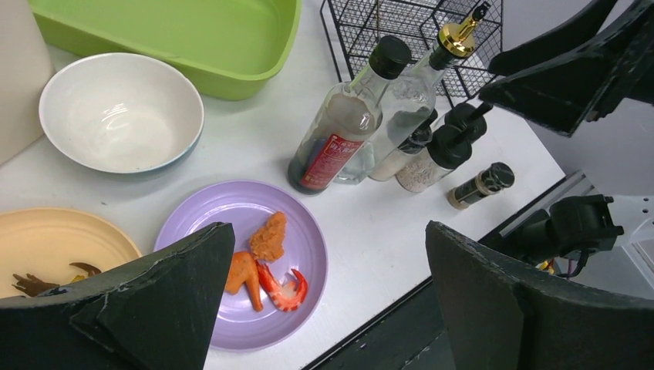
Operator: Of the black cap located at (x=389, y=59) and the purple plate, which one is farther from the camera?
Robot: purple plate
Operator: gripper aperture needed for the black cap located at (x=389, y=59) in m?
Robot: 0.029
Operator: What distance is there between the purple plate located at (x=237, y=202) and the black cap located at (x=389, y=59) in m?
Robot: 0.257
